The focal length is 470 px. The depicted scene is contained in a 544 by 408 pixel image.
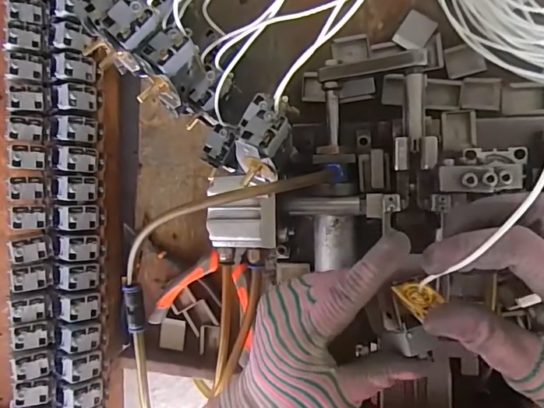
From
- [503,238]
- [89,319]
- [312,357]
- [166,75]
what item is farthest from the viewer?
[89,319]

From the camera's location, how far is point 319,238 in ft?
1.317

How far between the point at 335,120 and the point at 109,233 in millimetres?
245

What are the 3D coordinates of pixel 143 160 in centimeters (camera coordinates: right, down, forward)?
(-13.3, -4.5, 48.5)

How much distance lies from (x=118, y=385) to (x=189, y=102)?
30.5 centimetres

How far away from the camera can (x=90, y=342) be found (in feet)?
1.478

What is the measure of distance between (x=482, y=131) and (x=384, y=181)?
0.300ft

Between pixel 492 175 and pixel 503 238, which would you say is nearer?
pixel 503 238

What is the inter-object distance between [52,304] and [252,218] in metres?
0.228

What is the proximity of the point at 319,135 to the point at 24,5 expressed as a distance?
1.009 ft

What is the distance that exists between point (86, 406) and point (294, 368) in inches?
10.39

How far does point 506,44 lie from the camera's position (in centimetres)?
36.0

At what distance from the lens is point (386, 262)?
0.864 ft

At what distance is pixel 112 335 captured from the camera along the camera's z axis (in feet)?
1.543

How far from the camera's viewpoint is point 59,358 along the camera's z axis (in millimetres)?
449

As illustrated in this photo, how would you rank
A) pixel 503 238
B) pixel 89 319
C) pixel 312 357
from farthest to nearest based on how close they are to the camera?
pixel 89 319 > pixel 312 357 > pixel 503 238

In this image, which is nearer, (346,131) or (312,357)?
(312,357)

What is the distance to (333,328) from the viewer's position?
0.269 m

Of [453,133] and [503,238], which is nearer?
[503,238]

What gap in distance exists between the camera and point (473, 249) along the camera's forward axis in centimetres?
24.6

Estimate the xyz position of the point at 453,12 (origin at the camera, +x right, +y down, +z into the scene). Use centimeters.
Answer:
(14.5, -15.3, 38.2)

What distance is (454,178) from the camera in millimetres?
338

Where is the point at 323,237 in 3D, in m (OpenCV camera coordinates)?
(0.043, 0.028, 0.398)
